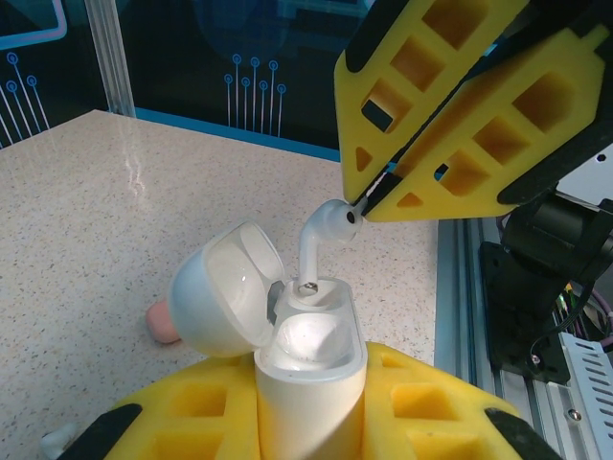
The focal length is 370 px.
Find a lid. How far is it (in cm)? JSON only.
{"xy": [217, 292], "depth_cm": 6.1}
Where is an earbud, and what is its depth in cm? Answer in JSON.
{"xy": [335, 220], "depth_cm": 11.0}
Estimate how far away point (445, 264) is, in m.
0.481
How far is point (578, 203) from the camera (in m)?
0.320
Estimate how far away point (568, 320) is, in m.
0.346
